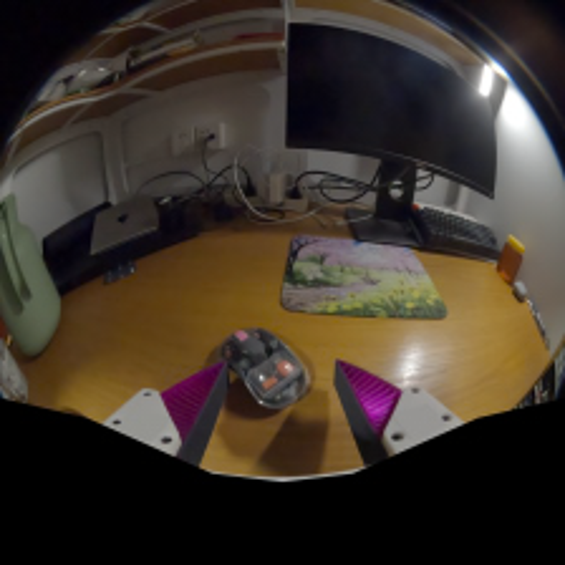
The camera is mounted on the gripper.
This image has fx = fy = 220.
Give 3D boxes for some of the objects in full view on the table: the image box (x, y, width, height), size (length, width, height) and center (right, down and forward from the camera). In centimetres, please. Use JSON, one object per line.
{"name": "transparent computer mouse", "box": [219, 328, 91, 81], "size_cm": [8.9, 5.4, 3.0], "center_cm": [-1.7, 8.3, 20.2]}

